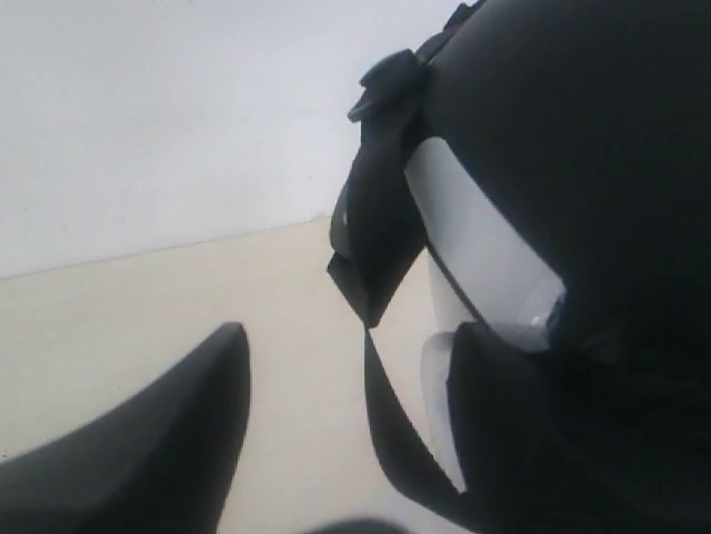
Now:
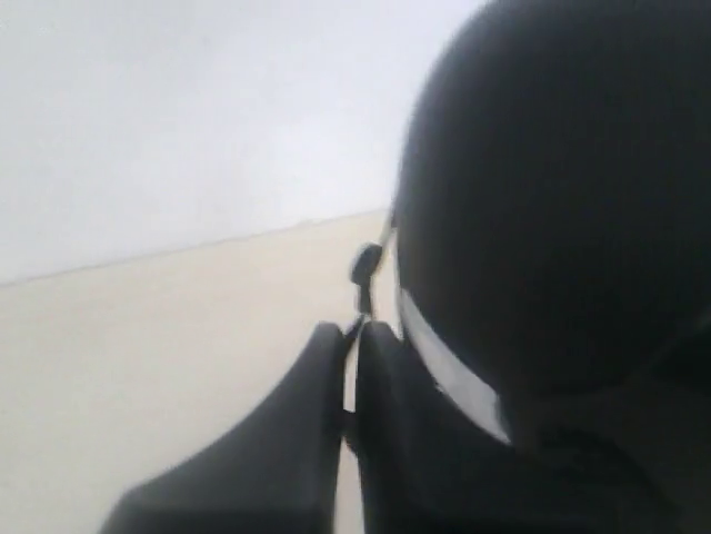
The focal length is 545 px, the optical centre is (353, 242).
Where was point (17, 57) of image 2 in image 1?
[37, 70]
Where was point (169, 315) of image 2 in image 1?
[187, 310]
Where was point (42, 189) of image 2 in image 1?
[68, 192]
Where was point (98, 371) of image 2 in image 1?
[118, 362]
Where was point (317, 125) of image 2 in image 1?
[329, 125]
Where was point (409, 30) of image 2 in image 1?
[418, 28]
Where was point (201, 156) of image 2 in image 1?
[216, 158]
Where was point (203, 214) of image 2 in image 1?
[221, 213]
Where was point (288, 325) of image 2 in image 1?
[299, 321]
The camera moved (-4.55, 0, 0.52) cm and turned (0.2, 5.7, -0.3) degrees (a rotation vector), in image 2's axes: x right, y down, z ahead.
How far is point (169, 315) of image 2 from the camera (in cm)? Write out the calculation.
Same point in image 1: (187, 310)
Lens distortion: small
Without the rotation = (187, 310) rotated by (-0.2, -5.7, 0.3) degrees = (125, 313)
Parallax in x = 125 − 169 = -44 px
Pixels from centre = 125 − 353 = -228 px
Depth = (focal length × move right − pixels from centre × move ahead) ÷ parallax = (545 × (-4.55) − (-228) × 0.52) ÷ (-44) = (-2479.75 − (-118.56)) ÷ (-44) = -2361.19 ÷ (-44) = 53.7 cm
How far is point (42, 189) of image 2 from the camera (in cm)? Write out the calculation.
Same point in image 1: (68, 192)
Lens distortion: small
Without the rotation = (68, 192) rotated by (-0.2, -5.7, 0.3) degrees = (-5, 189)
Parallax in x = -5 − 42 = -47 px
Pixels from centre = -5 − 353 = -358 px
Depth = (focal length × move right − pixels from centre × move ahead) ÷ parallax = (545 × (-4.55) − (-358) × 0.52) ÷ (-47) = (-2479.75 − (-186.16)) ÷ (-47) = -2293.59 ÷ (-47) = 48.8 cm
